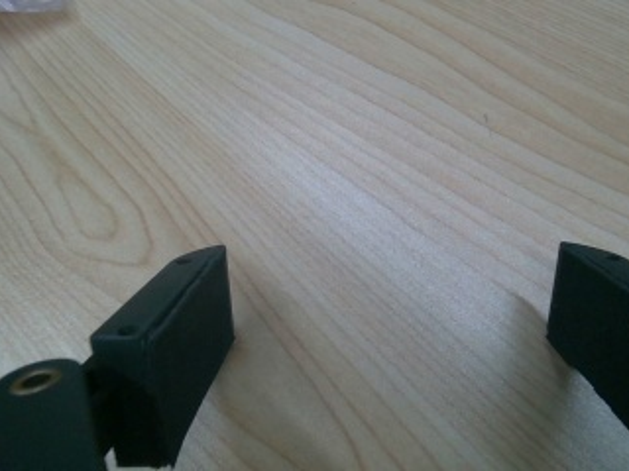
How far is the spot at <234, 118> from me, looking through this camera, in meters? 0.14 meters.
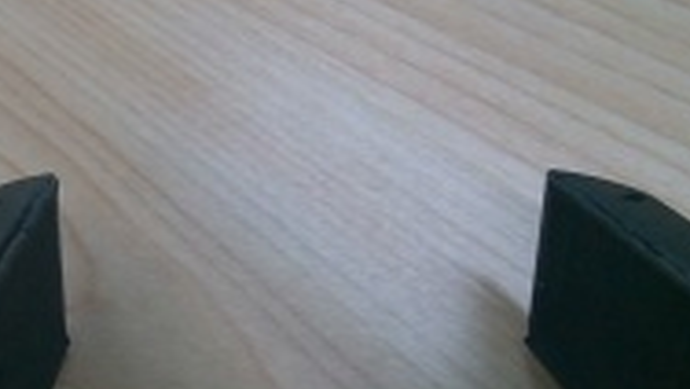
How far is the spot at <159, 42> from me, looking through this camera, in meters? 0.13 meters.
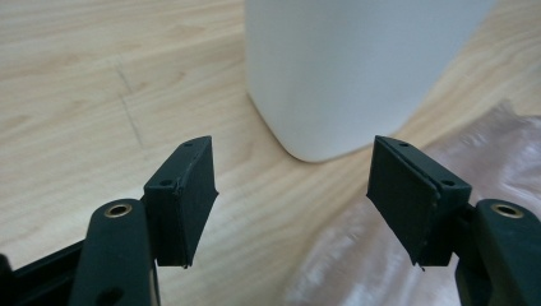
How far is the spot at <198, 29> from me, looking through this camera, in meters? 0.29 meters.
